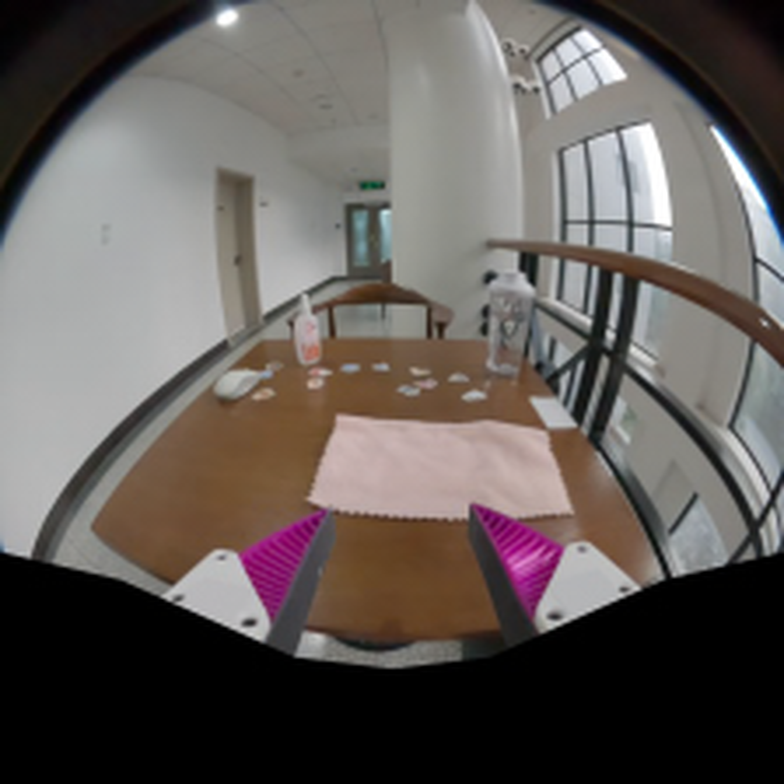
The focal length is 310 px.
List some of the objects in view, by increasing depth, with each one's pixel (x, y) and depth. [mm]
1. pink cloth: [369, 467]; 352 mm
2. white card: [551, 411]; 456 mm
3. clear plastic bottle: [512, 299]; 482 mm
4. white computer mouse: [236, 383]; 497 mm
5. white spray bottle: [306, 327]; 594 mm
6. brown wooden chair: [439, 316]; 1030 mm

